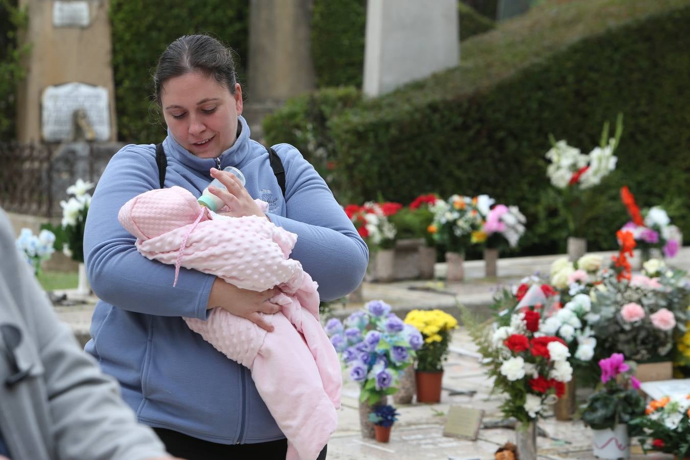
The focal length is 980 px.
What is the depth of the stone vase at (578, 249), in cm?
951.6
